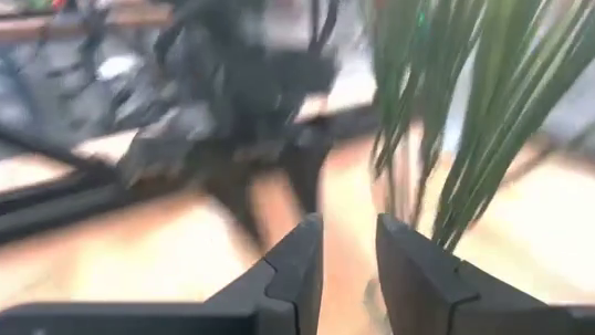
How far away does the point at (518, 174) sit from the point where this was shot in m?
About 0.437 meters from the camera.
Which is nearer to us in this shot, the point at (208, 279) or the point at (110, 192)?
The point at (208, 279) is nearer.
The point at (45, 322) and the point at (308, 211): which of them is farther from the lens?
The more distant is the point at (308, 211).
